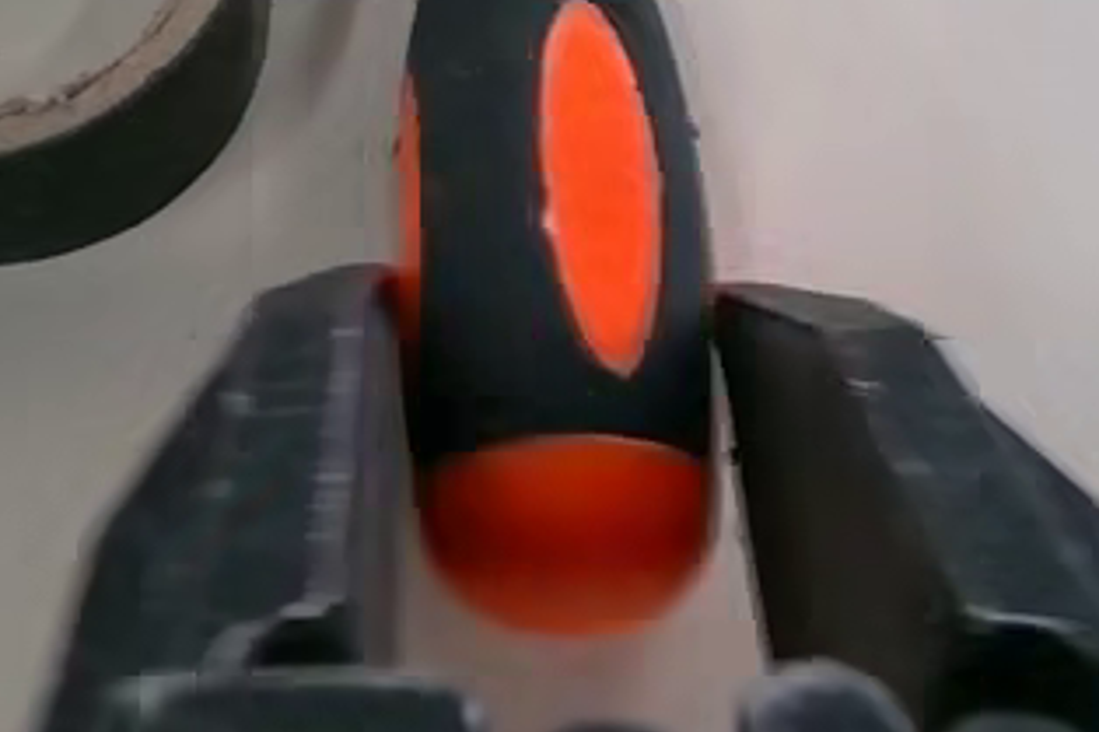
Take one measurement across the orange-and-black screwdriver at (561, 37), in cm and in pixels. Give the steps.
Real span: about 2.1 cm
Opposite edges: (410, 40), (665, 36)
Span in pixels = sqrt((665 - 410)^2 + (40 - 36)^2) = 255 px
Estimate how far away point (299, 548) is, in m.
0.068
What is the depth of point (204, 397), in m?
0.082
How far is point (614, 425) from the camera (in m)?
0.097
